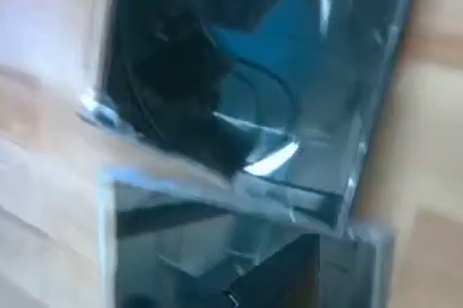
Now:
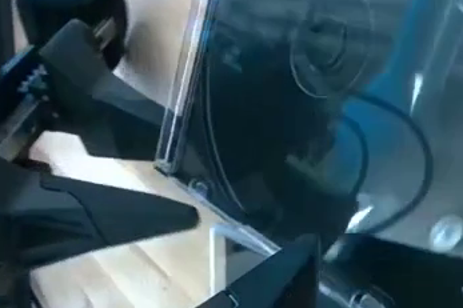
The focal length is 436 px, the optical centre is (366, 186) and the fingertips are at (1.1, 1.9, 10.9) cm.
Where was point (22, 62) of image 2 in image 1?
out of view
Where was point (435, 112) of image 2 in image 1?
[320, 46]
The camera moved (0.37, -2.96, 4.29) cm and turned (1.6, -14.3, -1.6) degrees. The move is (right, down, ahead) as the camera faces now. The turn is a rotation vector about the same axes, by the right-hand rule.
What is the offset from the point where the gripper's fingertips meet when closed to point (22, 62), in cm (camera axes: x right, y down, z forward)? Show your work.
In image 1: out of view, so can't triangulate
Depth ≈ 17.7 cm
Right of the camera ≈ -14.2 cm
Down from the camera ≈ -5.1 cm
Offset = (right, down, depth) − fingertips = (-14.2, -5.1, 17.7) − (1.1, 1.9, 10.9) = (-15.3, -7.0, 6.8) cm
Between the fingers? no
